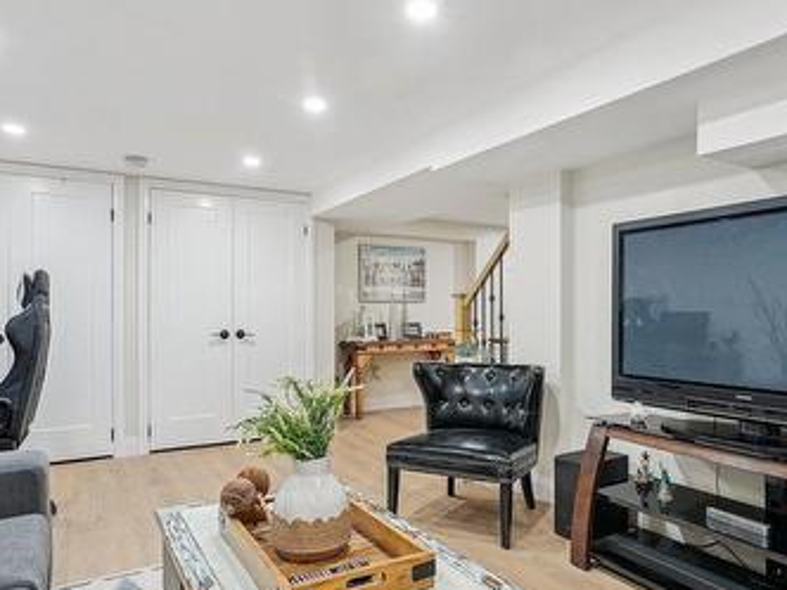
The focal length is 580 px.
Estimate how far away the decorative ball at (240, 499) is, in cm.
170.2
